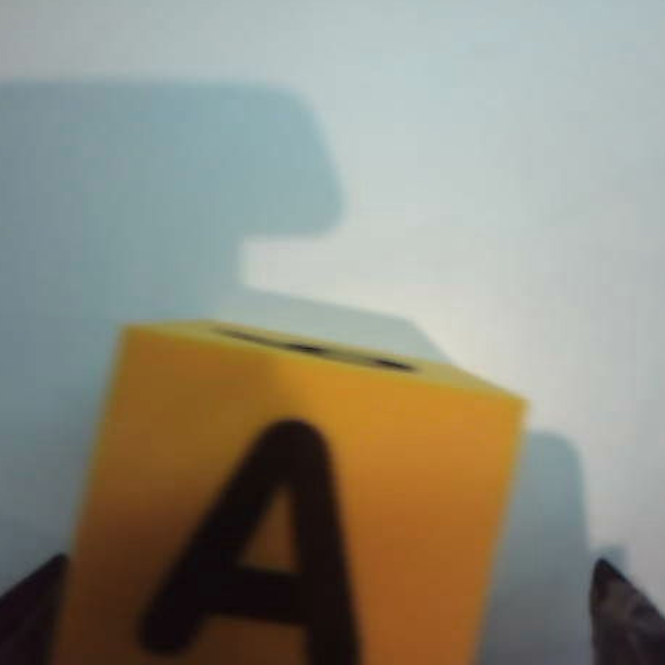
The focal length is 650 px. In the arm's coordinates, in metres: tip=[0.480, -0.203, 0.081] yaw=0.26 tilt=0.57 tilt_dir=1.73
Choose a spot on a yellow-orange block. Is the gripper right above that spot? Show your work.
Yellow-orange block: at (297, 495)
Going straight down, the gripper lands at: (330, 582)
Error right in the image ~ -0.004 m
Error up in the image ~ 0.016 m
Image right, in the arm's axes = (cos(yaw), sin(yaw)) = (cos(0.26), sin(0.26)) = (0.966, 0.257)
Image up, in the arm's axes = (-sin(yaw), cos(yaw)) = (-0.257, 0.966)
Move = error right * image right + error up * image up = -0.004 * (0.966, 0.257) + 0.016 * (-0.257, 0.966) = (-0.008, 0.014) m
Target = tip + move = (0.480, -0.203) + (-0.008, 0.014) = (0.472, -0.189) m
Distance to move = sqrt((-0.008)**2 + 0.014**2) = 0.016 m
Lined up (within 0.02 m)? 0.016 < 0.02, so yes
